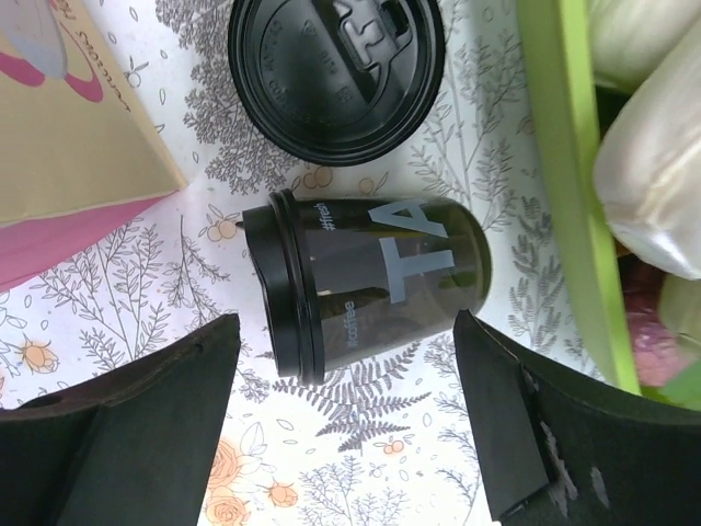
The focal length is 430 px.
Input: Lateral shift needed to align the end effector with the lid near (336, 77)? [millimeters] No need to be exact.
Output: Left: 6 mm
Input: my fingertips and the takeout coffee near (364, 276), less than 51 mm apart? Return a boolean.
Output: True
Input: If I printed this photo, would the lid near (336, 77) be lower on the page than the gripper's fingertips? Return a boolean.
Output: False
